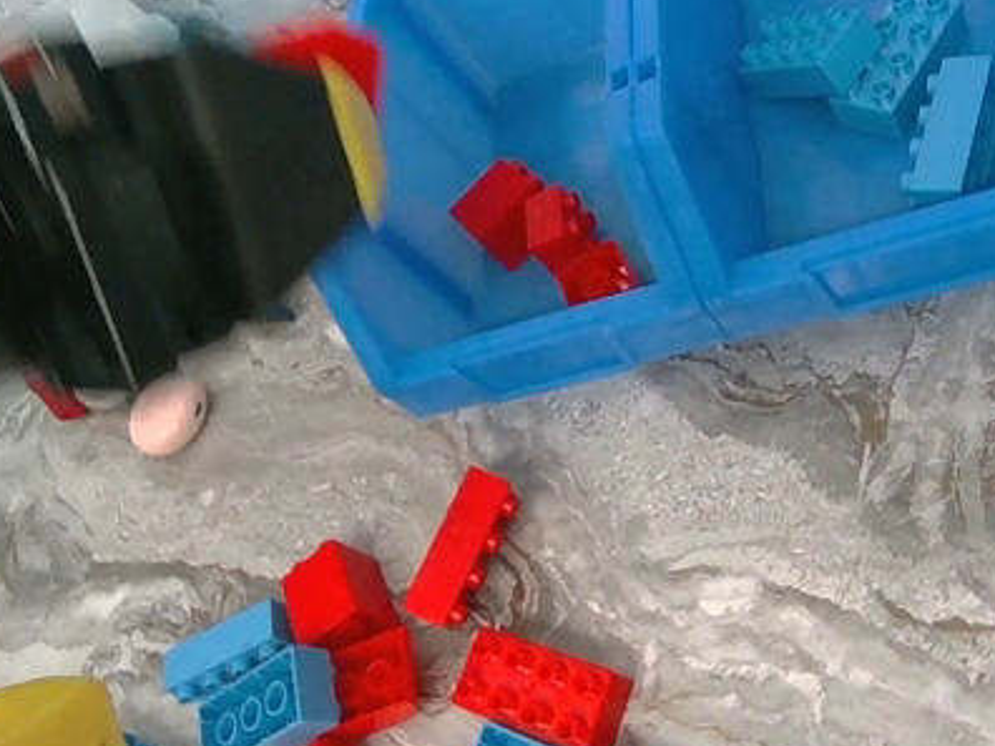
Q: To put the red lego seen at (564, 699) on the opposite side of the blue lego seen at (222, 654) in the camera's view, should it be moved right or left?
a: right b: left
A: b
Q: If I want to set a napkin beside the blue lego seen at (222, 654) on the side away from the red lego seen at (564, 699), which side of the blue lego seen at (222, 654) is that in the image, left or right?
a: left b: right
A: a
